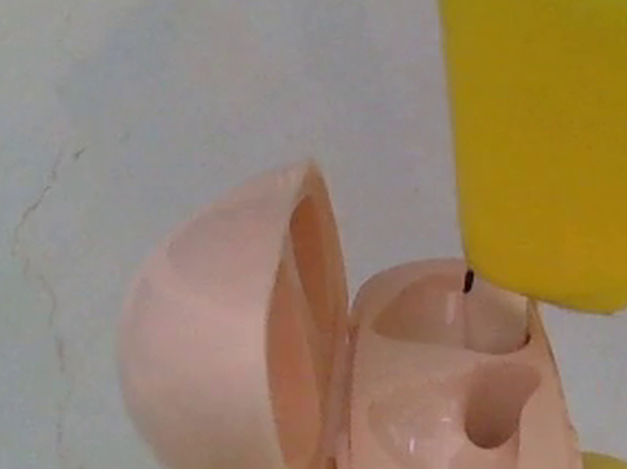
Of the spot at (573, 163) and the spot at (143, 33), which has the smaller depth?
the spot at (573, 163)
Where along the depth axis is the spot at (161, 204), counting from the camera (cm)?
~41 centimetres
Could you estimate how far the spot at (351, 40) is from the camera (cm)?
~46 centimetres
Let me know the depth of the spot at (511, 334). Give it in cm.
~8 centimetres
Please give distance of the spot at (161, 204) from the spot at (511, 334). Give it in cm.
~34 centimetres
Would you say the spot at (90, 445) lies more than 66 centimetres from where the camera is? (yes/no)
no
